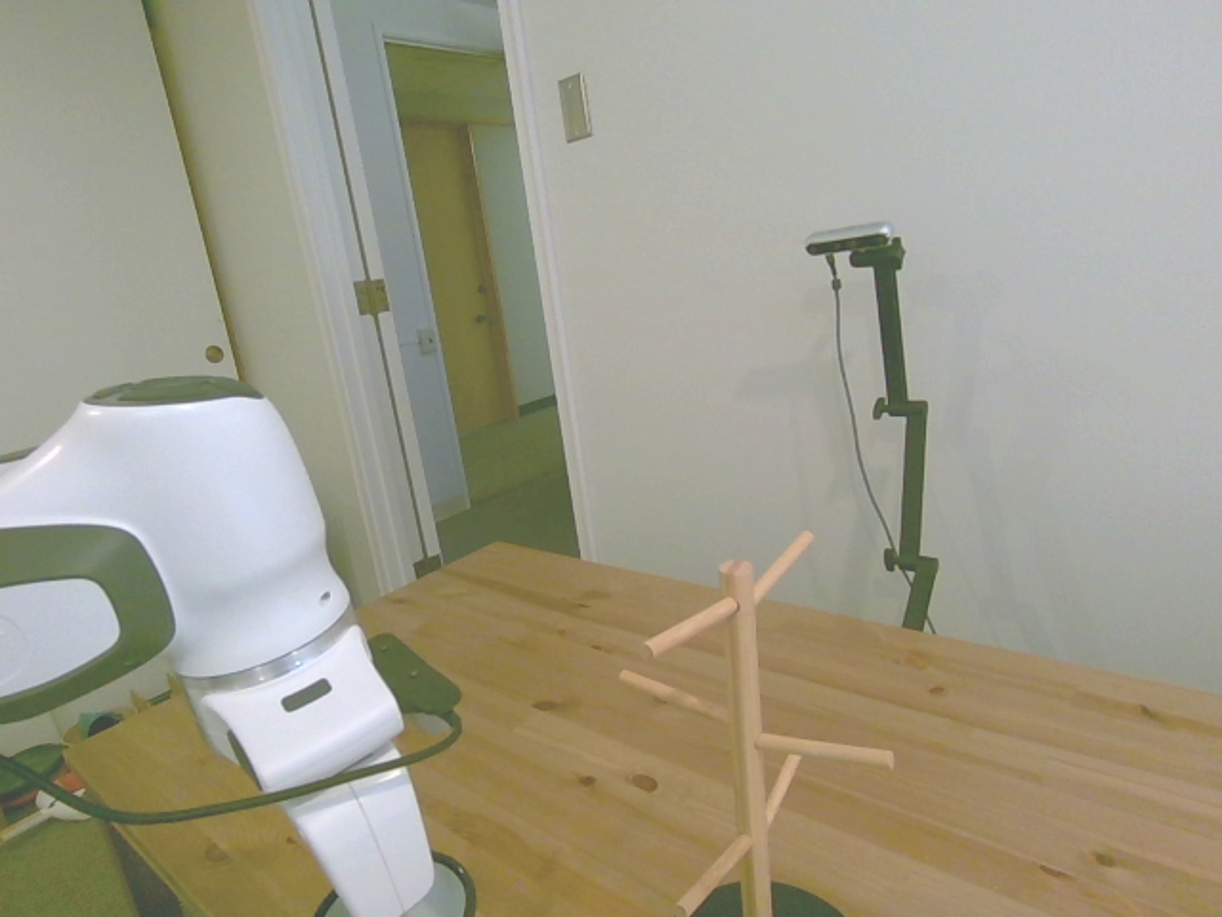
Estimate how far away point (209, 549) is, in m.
0.330
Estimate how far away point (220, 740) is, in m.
0.353
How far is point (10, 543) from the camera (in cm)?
29.8
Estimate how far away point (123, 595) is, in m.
0.311
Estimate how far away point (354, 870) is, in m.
0.328
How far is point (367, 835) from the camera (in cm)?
33.2
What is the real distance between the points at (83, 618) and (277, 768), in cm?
10.0
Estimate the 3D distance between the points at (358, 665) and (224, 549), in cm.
8.3
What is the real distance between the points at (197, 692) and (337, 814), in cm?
9.1
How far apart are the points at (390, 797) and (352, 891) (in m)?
0.040
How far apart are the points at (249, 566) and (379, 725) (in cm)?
9.2
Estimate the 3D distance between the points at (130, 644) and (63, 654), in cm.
2.3
